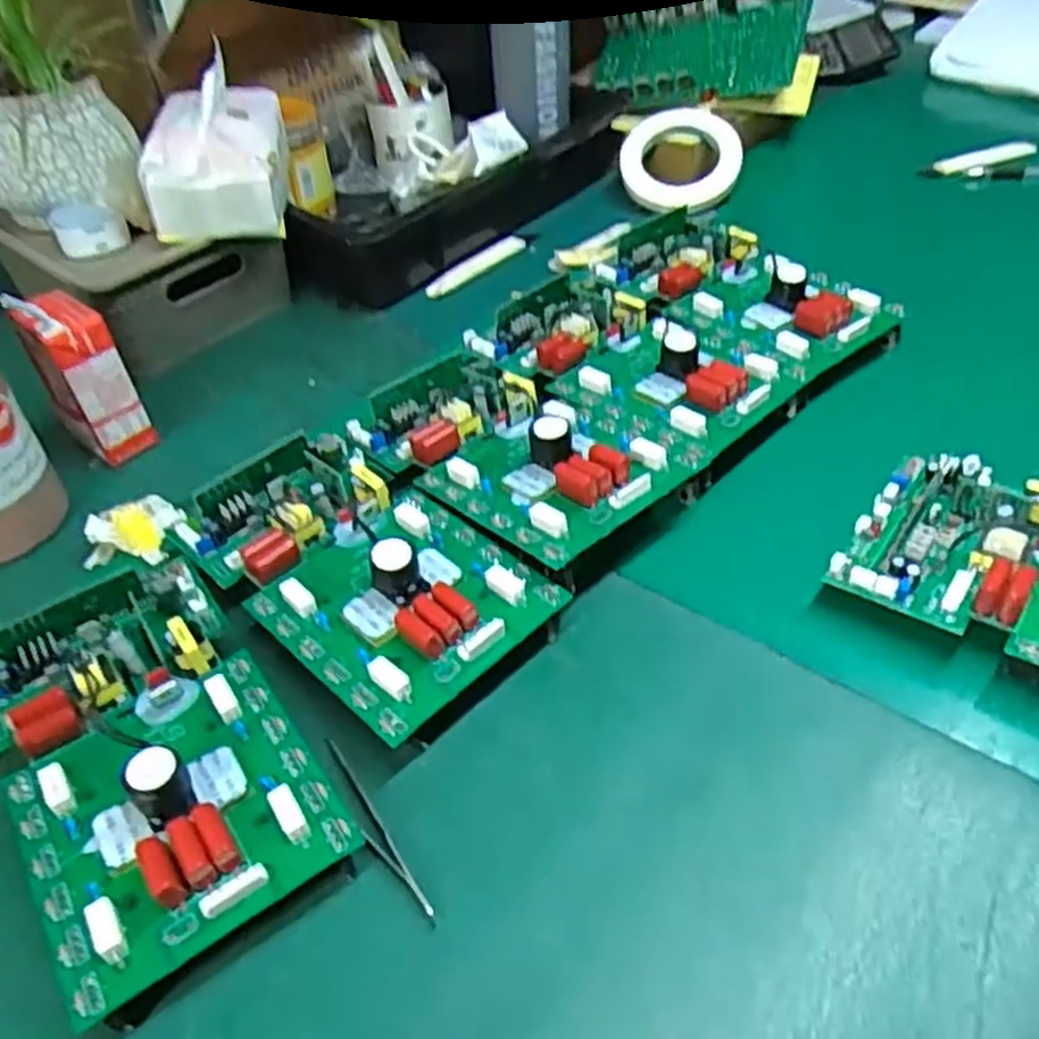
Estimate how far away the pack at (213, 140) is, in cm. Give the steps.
Edges: (213, 37), (213, 240)
True size ≈ 16.2 cm
Size in pixels = 240 − 37 = 203 px
Focal length ≈ 880 px
Distance from the camera = focal length × true size / size in pixels = 880 × 16.2 / 203 = 70.2 cm
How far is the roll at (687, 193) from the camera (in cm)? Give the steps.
Edges: (618, 158), (744, 158)
True size ≈ 12.2 cm
Size in pixels = 744 − 618 = 126 px
Distance from the camera = focal length × true size / size in pixels = 880 × 12.2 / 126 = 85.2 cm
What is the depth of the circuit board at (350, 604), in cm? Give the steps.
Edges: (252, 457), (485, 675)
True size ≈ 18.4 cm
Size in pixels = √((485 − 252)² + (675 − 457)²) = 319 px
Distance from the camera = focal length × true size / size in pixels = 880 × 18.4 / 319 = 50.8 cm
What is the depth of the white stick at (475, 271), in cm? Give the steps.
Edges: (426, 296), (523, 238)
True size ≈ 10.4 cm
Size in pixels = √((523 − 426)² + (296 − 238)²) = 113 px
Distance from the camera = focal length × true size / size in pixels = 880 × 10.4 / 113 = 81.0 cm
